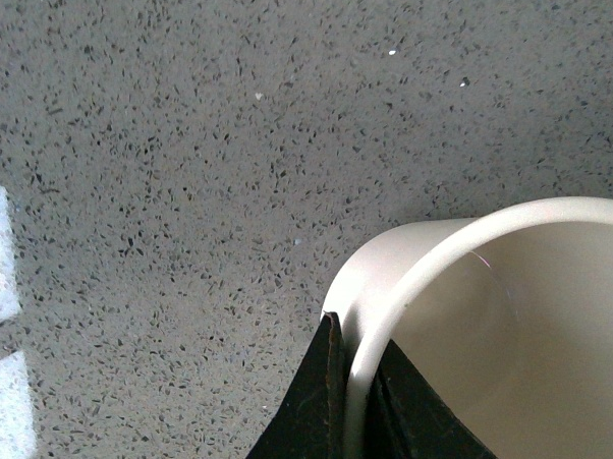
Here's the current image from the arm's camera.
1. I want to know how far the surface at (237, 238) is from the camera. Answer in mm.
Looks like 161 mm.
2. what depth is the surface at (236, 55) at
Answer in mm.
Somewhere near 162 mm.
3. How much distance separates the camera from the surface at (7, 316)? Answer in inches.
The depth is 6.1 in.
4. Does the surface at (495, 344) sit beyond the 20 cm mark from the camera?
No.
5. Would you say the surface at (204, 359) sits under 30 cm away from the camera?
Yes.
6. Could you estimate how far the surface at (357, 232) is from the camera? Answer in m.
Close to 0.164 m.
